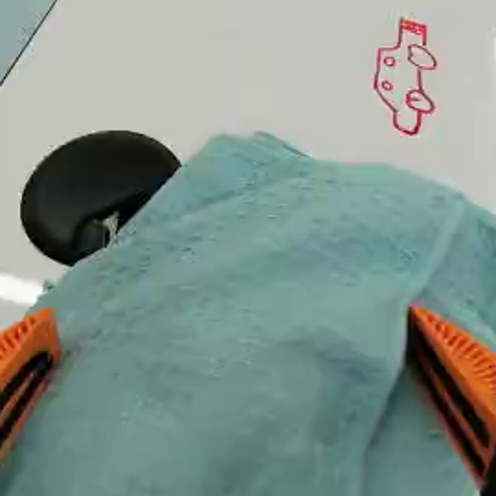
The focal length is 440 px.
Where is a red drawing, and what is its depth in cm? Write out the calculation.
Location: (408, 78)
Opposite edges: (373, 76), (423, 78)
Size in the image = sqrt((423 - 373)**2 + (78 - 76)**2) = 50 px
Physical size ~ 3.2 cm
Depth = focal length * physical size / size in the image = 440 * 3.2 / 50 = 28.2 cm
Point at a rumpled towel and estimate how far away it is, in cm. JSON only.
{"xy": [237, 408], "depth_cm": 14.0}
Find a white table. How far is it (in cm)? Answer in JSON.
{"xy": [263, 21], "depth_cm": 31.0}
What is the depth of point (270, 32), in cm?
30.4
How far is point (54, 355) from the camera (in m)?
0.158
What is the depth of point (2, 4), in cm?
157.5
